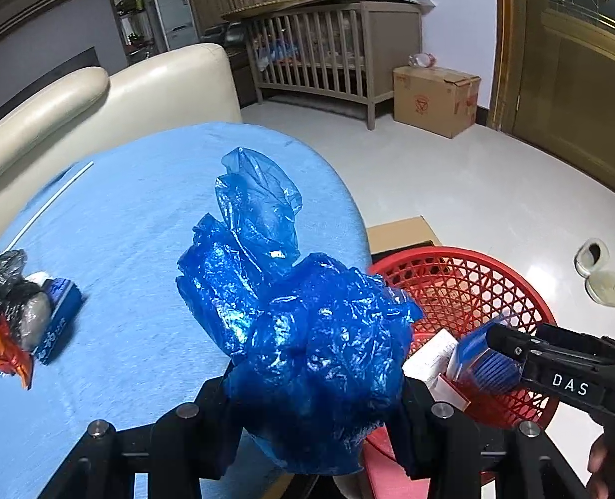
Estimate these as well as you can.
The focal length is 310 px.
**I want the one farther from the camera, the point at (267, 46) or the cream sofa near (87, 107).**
The point at (267, 46) is deeper.

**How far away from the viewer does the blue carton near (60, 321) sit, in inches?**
9.2 inches from the camera.

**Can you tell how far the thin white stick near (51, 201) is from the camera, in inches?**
It's 20.0 inches away.

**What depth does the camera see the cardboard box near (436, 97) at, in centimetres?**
Around 157.3 centimetres.

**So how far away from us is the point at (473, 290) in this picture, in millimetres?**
About 336 millimetres from the camera.

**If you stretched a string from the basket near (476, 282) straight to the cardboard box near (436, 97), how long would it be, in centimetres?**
Close to 167.8 centimetres.

